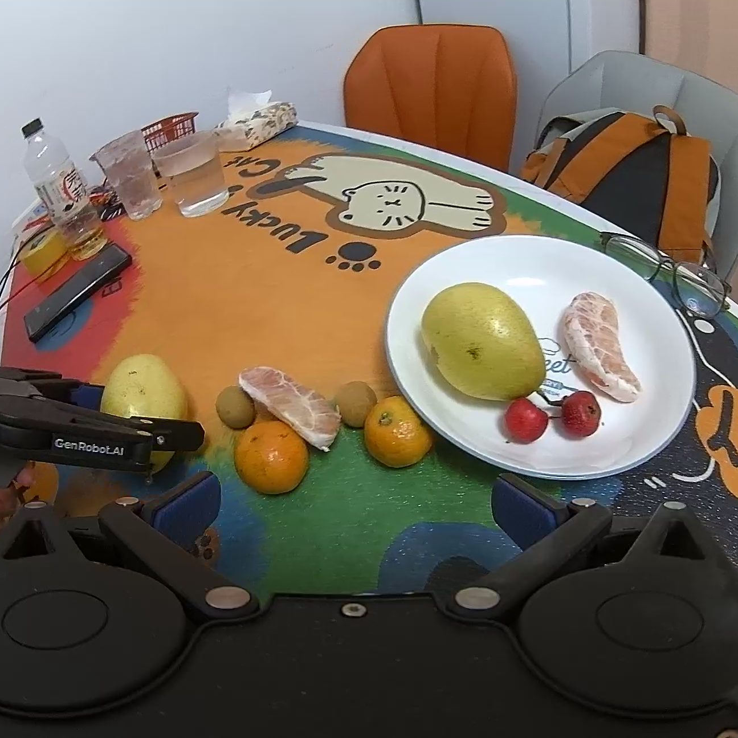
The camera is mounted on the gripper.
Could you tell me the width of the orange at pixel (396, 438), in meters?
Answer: About 0.034 m across.
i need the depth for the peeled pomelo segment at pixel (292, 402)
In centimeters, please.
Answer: Estimated at 24.5 cm.
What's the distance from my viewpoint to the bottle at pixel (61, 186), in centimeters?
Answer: Maybe 42.7 cm.
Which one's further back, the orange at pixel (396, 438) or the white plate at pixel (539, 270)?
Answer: The white plate is further.
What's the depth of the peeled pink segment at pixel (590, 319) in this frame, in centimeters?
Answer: Around 25.6 cm.
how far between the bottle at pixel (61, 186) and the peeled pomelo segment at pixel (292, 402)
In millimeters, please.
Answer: Around 478 mm.
